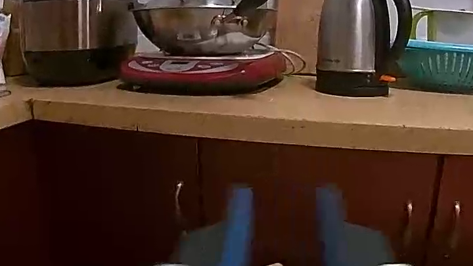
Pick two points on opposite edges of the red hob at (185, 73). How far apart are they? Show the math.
Physical size ≈ 34.4 cm
Edges: (119, 75), (284, 71)
Apparent size = √((284 − 119)² + (75 − 71)²) = 165 px
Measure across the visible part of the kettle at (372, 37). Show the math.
Physical size ≈ 17.5 cm
Edges: (318, 30), (407, 42)
Apparent size = √((407 − 318)² + (42 − 30)²) = 90 px
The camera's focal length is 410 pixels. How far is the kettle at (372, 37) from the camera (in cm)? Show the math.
Depth = focal length × physical size ÷ apparent size = 410 × 17.5 ÷ 90 = 79.7 cm
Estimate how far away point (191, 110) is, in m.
0.620
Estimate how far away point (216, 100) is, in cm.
68.5
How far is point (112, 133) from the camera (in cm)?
63.9
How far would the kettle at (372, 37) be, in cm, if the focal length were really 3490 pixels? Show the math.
Depth = focal length × physical size ÷ apparent size = 3490 × 17.5 ÷ 90 = 678.6 cm
